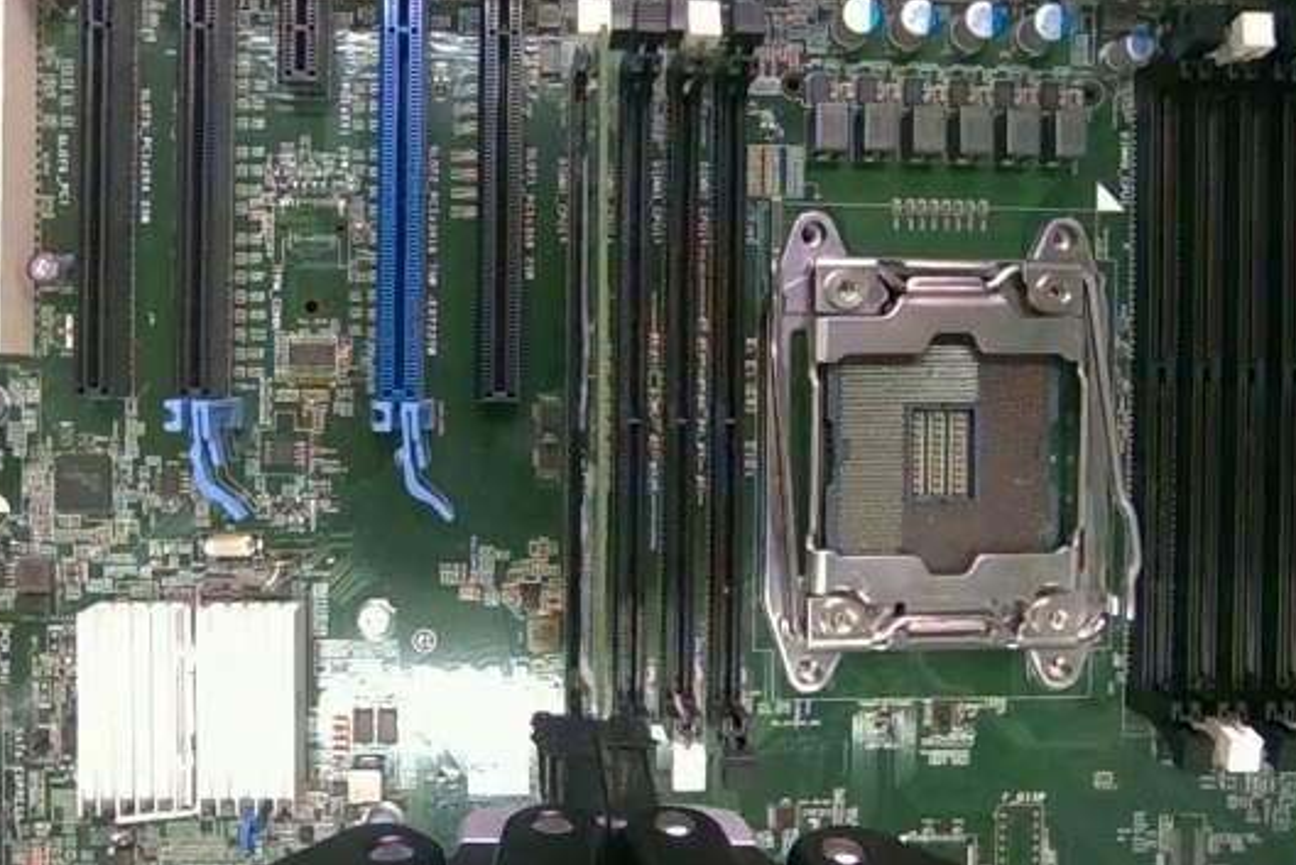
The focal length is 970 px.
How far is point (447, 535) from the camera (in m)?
0.209
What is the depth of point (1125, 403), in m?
0.216
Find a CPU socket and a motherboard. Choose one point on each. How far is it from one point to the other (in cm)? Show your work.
CPU socket: pixel (944, 425), depth ≈ 21.1 cm
Motherboard: pixel (692, 260), depth ≈ 21.0 cm
Offset across the image ≈ 6.6 cm
Depth offset = 21.1 − 21.0 = 0.1 cm
Distance = √(offset across the image² + depth offset²) = √(6.6² + 0.1²) = 6.6 cm
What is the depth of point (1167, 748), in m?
0.214
